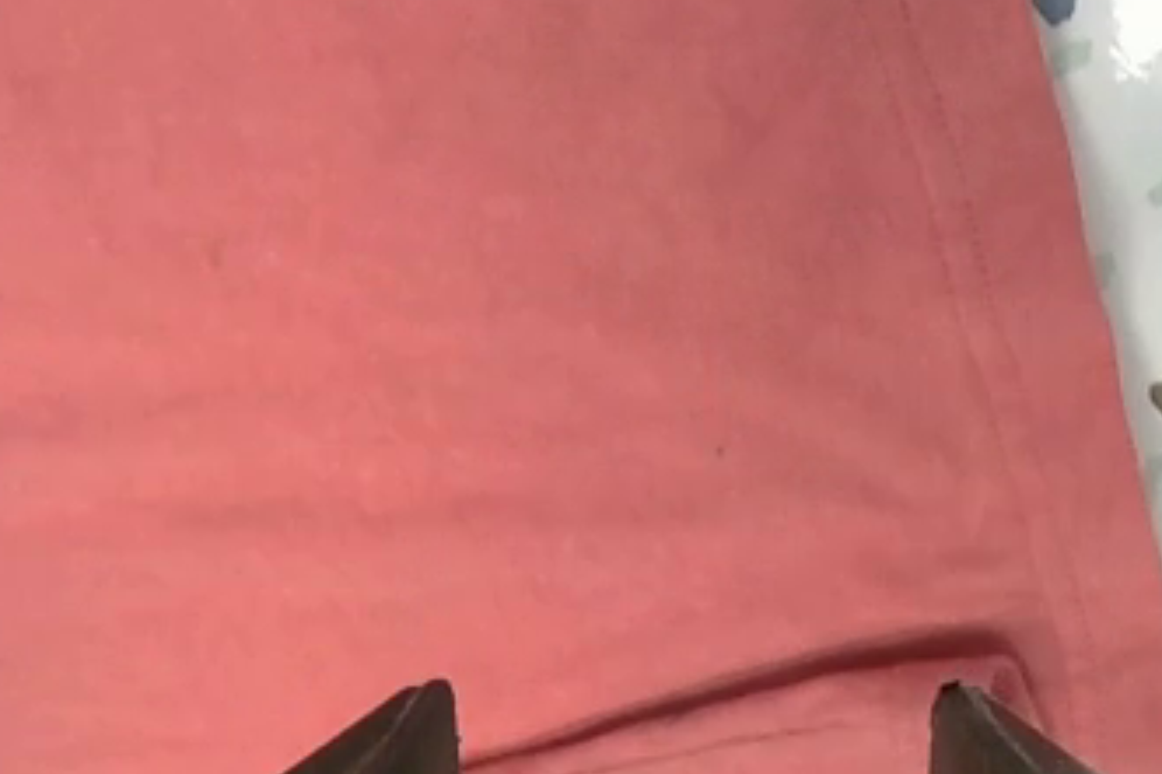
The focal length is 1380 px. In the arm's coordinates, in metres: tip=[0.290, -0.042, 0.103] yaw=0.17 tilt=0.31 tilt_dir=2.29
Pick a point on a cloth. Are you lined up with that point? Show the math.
Cloth: at (250, 215)
Where the gripper would land: (796, 323)
Error right in the image: about -0.095 m
Error up in the image: about 0.013 m
Image right, in the arm's axes = (cos(yaw), sin(yaw)) = (cos(0.17), sin(0.17)) = (0.986, 0.169)
Image up, in the arm's axes = (-sin(yaw), cos(yaw)) = (-0.169, 0.986)
Move = error right * image right + error up * image up = -0.095 * (0.986, 0.169) + 0.013 * (-0.169, 0.986) = (-0.096, -0.003) m
Target = tip + move = (0.290, -0.042) + (-0.096, -0.003) = (0.194, -0.045) m
Length of the move = sqrt((-0.096)^2 + (-0.003)^2) = 0.096 m
Lined up (within 0.02 m)? 0.096 >= 0.02, so no
